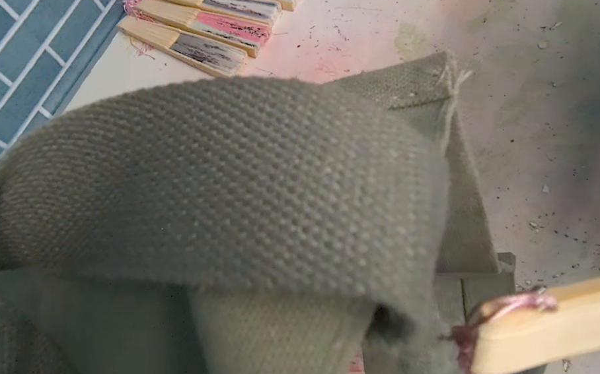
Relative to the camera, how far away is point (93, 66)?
0.55 m

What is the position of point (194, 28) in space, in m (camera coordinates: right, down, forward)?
(-0.129, -0.176, 0.514)

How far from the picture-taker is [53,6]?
1.643 feet

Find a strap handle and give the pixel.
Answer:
(214, 167)

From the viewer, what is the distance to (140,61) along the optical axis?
526 millimetres

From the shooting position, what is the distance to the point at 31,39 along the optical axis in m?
0.49

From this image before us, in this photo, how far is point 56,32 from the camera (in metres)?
0.51

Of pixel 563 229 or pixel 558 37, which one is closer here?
pixel 563 229

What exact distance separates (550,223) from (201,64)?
0.36 m

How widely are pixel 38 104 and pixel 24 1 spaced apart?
0.12 metres

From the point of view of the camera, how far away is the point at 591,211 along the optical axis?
35.3 centimetres

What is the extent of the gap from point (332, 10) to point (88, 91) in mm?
311

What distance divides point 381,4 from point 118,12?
0.35 m

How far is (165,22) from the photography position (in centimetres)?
53.4

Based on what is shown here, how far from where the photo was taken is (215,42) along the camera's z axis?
49.7 centimetres

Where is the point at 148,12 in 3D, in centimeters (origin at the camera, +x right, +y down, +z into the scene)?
(-19.7, -20.9, 54.6)
